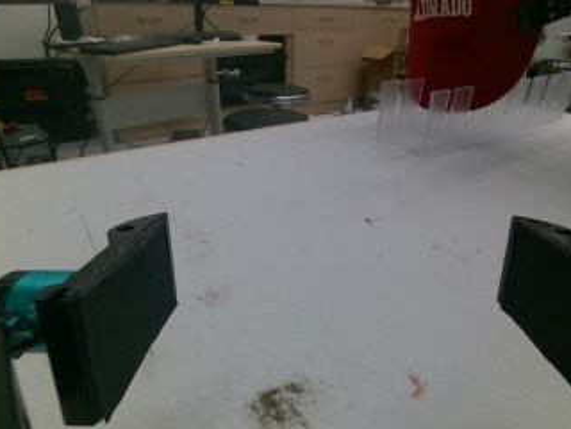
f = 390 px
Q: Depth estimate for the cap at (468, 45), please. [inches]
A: The depth is 14.6 in.
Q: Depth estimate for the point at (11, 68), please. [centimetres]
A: Somewhere near 215.6 cm.
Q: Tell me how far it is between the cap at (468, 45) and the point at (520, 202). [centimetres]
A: Around 17.1 cm, point to point.
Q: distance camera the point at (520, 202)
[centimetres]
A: Around 30.1 cm.
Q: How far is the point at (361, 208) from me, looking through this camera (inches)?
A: Roughly 11.6 in.
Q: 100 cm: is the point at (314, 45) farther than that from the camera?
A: yes
